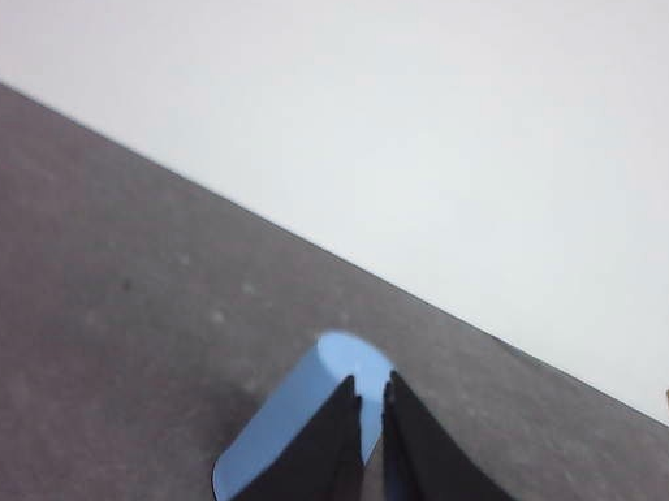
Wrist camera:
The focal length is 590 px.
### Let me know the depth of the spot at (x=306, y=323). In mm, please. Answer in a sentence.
The estimated depth of the spot at (x=306, y=323) from the camera is 589 millimetres.

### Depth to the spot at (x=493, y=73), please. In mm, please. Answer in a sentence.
Along the camera's viewing axis, the spot at (x=493, y=73) is 706 millimetres out.

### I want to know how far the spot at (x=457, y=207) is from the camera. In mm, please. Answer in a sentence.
From the viewpoint of this photo, the spot at (x=457, y=207) is 767 millimetres away.

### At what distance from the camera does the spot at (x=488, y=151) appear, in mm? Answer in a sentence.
The z-distance from the camera to the spot at (x=488, y=151) is 741 millimetres.

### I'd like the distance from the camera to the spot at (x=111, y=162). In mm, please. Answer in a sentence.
The photo places the spot at (x=111, y=162) at a depth of 674 millimetres.

